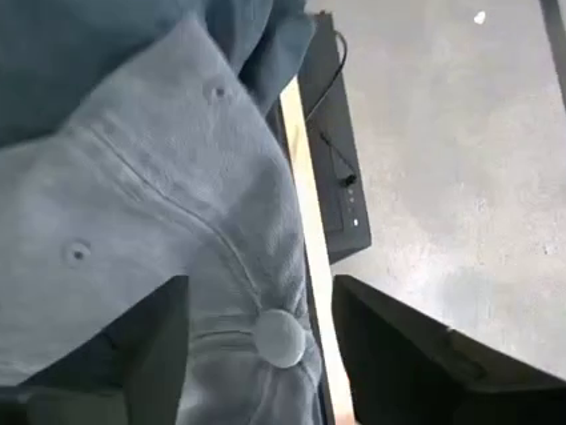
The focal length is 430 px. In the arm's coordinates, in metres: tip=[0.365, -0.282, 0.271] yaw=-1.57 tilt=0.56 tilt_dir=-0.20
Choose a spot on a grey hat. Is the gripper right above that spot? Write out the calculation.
Grey hat: pixel (279, 336)
Spot straight below the gripper: (256, 291)
Error right in the image ≈ 0.006 m
Error up in the image ≈ -0.012 m
Image right, in the arm's axes = (cos(yaw), sin(yaw)) = (cos(-1.57), sin(-1.57)) = (0.001, -1.000)
Image up, in the arm's axes = (-sin(yaw), cos(yaw)) = (1.000, 0.001)
Move = error right × image right + error up × image up = 0.006 × (0.001, -1.000) + (-0.012) × (1.000, 0.001) = (-0.012, -0.006) m
Target = tip + move = (0.365, -0.282) + (-0.012, -0.006) = (0.353, -0.288) m
Length of the move = √((-0.012)² + (-0.006)²) = 0.013 m
Lined up (within 0.02 m)? 0.013 < 0.02, so yes
